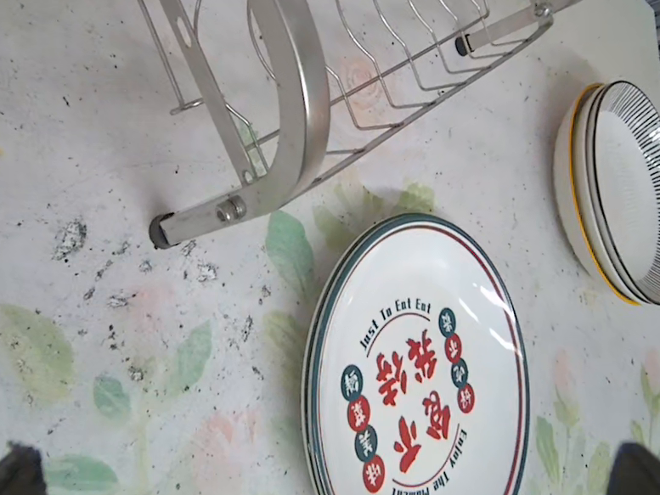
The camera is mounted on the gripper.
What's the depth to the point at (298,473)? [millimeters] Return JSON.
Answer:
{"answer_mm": 331}
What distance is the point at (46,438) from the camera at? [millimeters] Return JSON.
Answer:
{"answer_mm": 251}
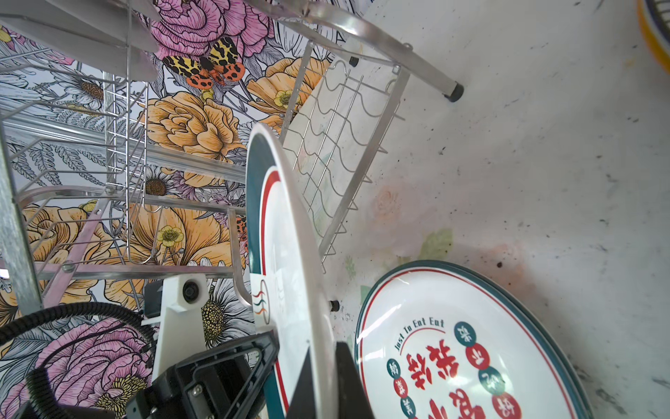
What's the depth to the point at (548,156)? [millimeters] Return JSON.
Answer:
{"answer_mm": 177}
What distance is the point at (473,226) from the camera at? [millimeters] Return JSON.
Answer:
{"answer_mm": 215}
